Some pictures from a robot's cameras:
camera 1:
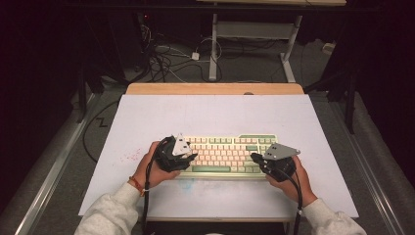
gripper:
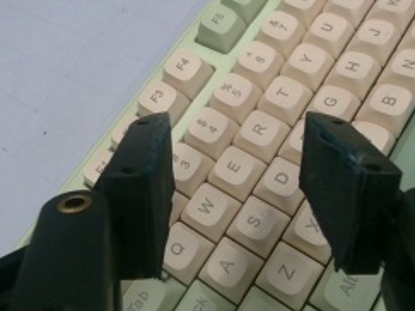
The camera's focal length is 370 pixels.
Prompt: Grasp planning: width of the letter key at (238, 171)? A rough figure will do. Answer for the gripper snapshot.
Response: roughly 17 mm

